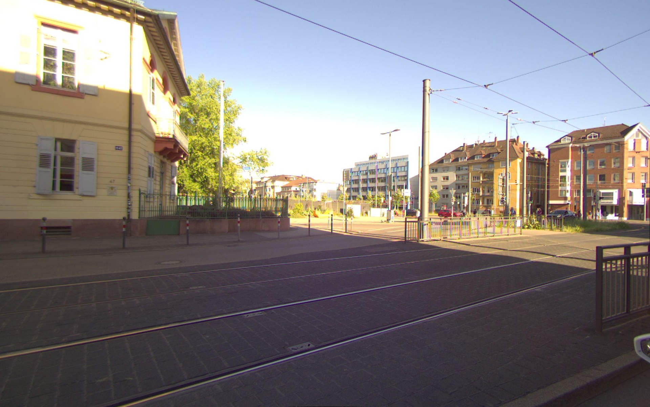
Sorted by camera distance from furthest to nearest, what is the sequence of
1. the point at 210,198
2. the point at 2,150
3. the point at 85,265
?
1. the point at 210,198
2. the point at 2,150
3. the point at 85,265

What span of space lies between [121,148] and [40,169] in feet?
8.85

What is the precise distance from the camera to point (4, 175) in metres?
11.8

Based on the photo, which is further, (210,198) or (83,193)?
(210,198)

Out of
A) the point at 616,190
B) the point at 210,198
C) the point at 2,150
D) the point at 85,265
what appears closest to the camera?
the point at 85,265

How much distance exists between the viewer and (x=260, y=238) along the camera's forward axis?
540 inches

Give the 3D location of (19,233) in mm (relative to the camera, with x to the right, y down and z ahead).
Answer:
(-11059, 954, 11982)

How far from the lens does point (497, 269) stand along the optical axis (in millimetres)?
7423

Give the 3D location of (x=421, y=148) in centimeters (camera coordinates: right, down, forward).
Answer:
(389, -227, 1377)

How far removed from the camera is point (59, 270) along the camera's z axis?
7079 mm

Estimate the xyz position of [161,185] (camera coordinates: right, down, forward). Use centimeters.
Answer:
(-954, -115, 1918)

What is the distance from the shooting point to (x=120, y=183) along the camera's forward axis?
13642 millimetres

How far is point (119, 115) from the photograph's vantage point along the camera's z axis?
1353 cm

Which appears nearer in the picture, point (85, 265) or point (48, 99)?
point (85, 265)

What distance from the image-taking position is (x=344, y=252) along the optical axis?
969 centimetres

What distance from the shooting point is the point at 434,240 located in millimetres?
12884

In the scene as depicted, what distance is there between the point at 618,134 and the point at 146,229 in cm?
9265

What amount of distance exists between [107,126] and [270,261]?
33.1ft

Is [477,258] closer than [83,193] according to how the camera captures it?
Yes

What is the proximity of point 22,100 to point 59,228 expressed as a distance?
458 centimetres

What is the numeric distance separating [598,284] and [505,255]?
10.8 feet

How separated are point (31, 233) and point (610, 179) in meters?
95.3

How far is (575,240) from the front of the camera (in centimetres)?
1418
